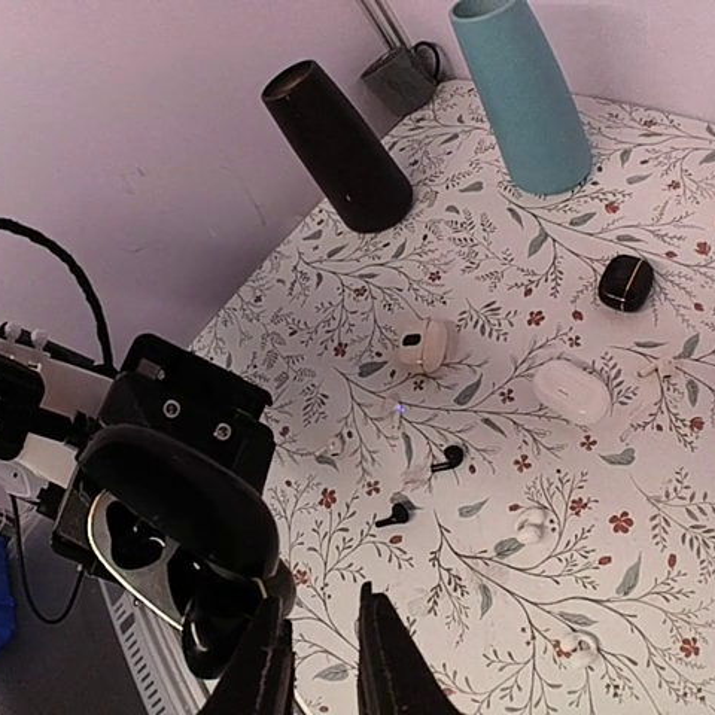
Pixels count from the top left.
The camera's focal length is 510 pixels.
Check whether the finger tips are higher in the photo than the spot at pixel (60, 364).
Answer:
no
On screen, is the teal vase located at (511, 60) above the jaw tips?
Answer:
yes
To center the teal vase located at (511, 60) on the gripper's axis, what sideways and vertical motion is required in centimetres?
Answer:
16.9 centimeters to the right, 16.1 centimeters up
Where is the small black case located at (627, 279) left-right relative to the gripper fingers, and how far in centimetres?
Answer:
26.0 centimeters to the right
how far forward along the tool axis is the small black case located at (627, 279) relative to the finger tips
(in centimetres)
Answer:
29.5 centimeters
